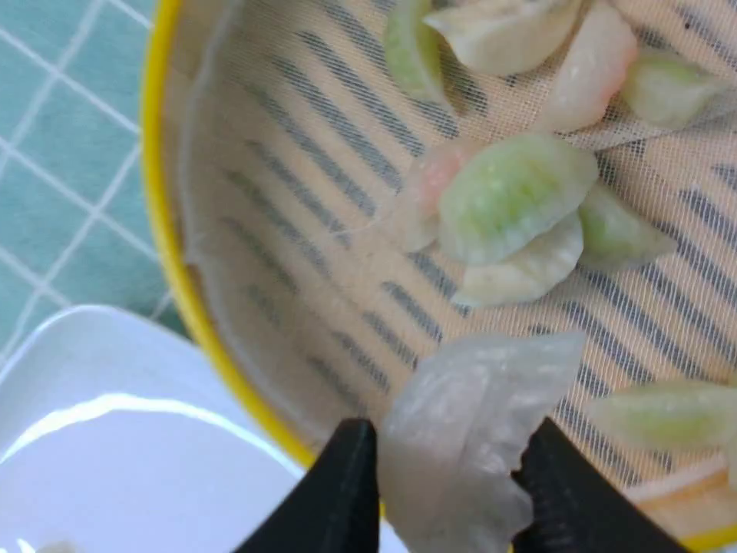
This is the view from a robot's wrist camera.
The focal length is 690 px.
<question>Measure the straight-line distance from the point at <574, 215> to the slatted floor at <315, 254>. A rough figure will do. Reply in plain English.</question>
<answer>The point at <574, 215> and the slatted floor at <315, 254> are 95 mm apart.</answer>
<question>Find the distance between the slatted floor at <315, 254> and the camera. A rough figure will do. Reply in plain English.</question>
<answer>The range from the camera to the slatted floor at <315, 254> is 260 mm.</answer>
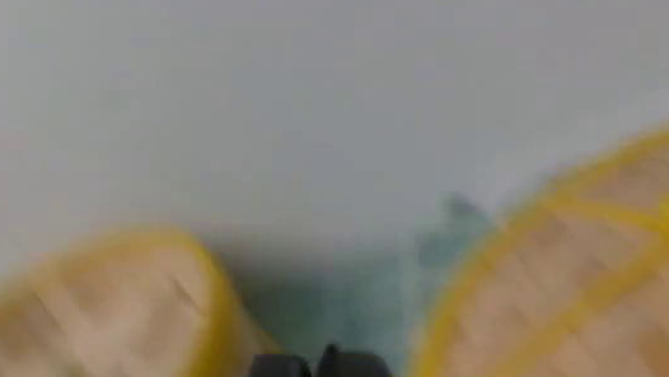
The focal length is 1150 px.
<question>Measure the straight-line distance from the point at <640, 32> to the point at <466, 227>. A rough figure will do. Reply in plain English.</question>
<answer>The point at <640, 32> and the point at <466, 227> are 128 mm apart.</answer>
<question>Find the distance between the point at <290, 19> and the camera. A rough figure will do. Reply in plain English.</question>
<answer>The range from the camera to the point at <290, 19> is 562 mm.</answer>
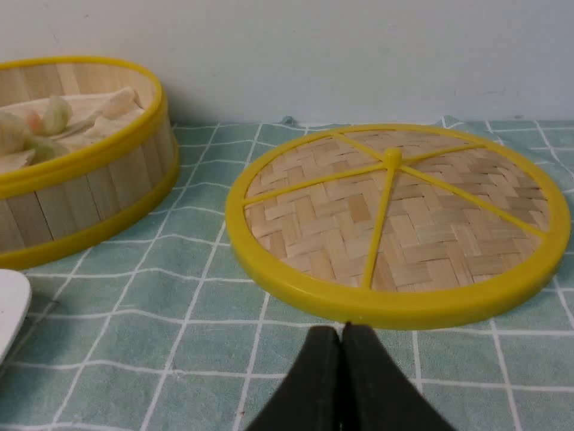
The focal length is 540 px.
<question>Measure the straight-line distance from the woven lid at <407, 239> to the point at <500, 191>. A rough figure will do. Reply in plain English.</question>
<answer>The woven lid at <407, 239> and the point at <500, 191> are 96 mm apart.</answer>
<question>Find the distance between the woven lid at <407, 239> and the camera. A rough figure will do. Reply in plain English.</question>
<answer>The range from the camera to the woven lid at <407, 239> is 359 mm.</answer>
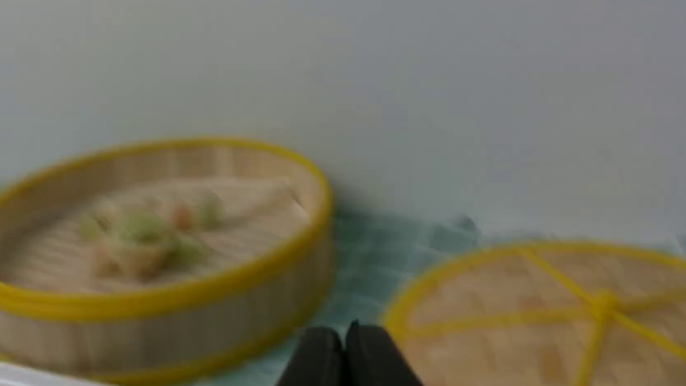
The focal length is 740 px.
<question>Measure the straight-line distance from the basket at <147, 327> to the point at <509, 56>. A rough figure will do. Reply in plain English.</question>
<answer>The basket at <147, 327> and the point at <509, 56> are 323 mm apart.</answer>
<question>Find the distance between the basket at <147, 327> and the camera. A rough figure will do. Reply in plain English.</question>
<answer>The range from the camera to the basket at <147, 327> is 437 mm.</answer>
